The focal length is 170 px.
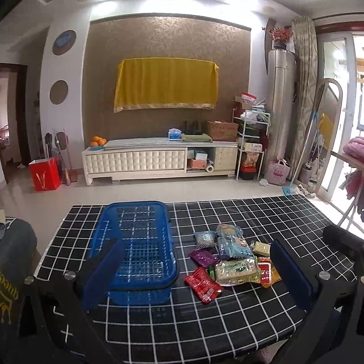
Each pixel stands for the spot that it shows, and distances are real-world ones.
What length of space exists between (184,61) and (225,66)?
0.51 m

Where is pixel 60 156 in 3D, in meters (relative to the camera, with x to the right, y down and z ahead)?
(-1.518, -0.321, 1.732)

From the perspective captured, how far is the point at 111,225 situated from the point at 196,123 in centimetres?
173.9

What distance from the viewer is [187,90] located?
68.03 inches

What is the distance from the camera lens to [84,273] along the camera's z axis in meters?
0.07

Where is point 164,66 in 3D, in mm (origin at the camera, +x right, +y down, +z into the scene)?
(-221, -1264, 1574)

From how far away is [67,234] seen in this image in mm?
485

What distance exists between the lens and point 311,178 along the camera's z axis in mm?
2113

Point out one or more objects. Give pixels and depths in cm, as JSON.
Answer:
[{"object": "checked desk", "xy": [249, 316], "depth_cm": 26.8}]

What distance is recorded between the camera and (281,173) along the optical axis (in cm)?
177.3

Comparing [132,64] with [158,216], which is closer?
[158,216]

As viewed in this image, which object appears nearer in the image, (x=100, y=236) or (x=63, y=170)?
(x=100, y=236)

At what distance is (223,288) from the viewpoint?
342mm

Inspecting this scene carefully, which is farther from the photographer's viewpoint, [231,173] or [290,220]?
[231,173]

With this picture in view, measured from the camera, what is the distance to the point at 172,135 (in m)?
1.76

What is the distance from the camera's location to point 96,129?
6.050 feet

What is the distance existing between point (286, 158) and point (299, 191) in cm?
49.4

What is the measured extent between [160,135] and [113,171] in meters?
0.69
